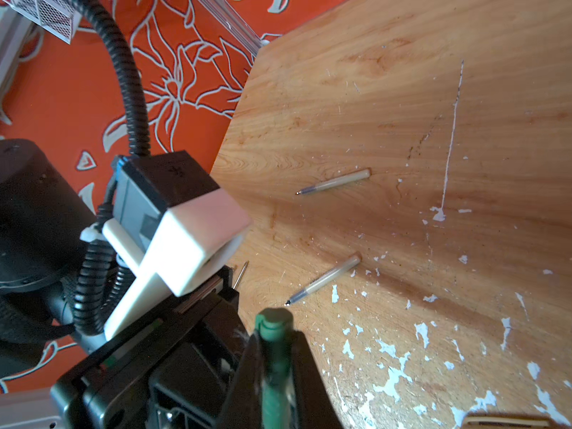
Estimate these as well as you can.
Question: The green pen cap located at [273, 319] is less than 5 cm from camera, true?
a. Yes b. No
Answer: b

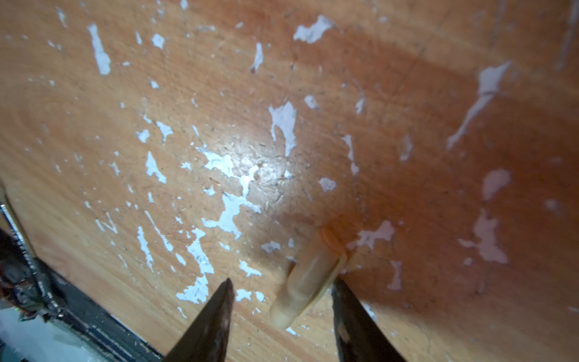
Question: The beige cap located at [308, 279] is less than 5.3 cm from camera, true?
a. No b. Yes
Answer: a

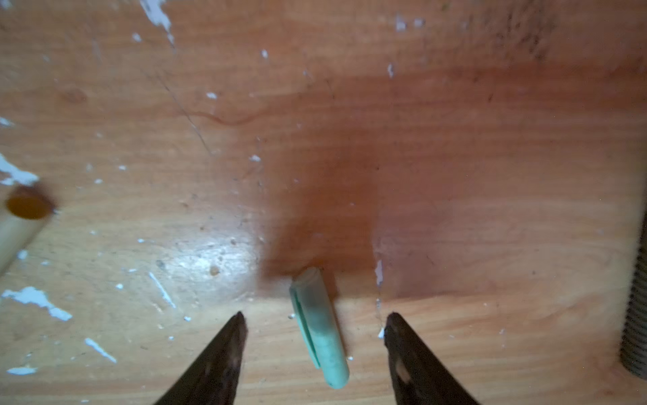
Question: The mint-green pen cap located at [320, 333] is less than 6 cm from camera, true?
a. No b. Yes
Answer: a

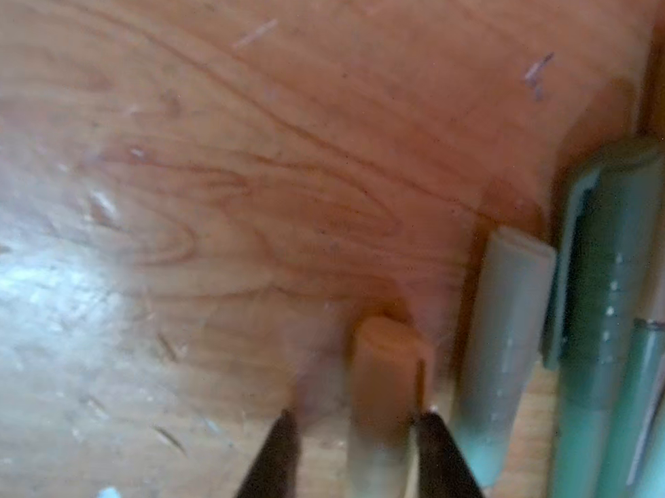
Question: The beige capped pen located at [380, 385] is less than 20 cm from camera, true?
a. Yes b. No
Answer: a

